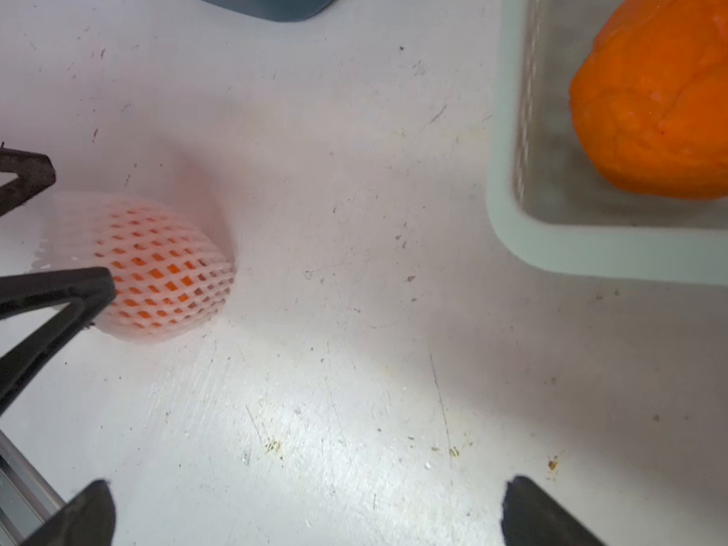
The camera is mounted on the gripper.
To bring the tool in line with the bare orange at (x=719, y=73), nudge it right.
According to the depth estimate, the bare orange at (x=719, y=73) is 11.0 cm from the camera.
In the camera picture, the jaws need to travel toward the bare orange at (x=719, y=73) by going up.
